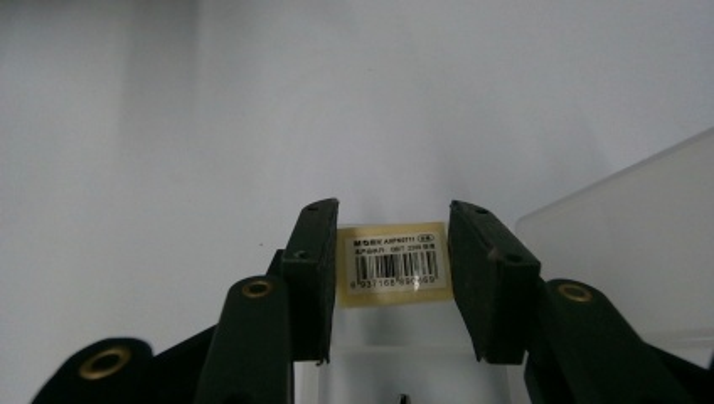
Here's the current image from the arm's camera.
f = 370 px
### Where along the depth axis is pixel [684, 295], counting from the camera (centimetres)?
8.0 centimetres

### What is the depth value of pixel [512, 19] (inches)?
7.9 inches

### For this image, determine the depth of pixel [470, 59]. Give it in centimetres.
19.1 centimetres

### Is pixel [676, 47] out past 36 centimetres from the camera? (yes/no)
no

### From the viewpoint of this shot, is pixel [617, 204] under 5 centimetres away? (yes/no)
no

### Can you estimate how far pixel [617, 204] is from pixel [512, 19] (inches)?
5.8 inches

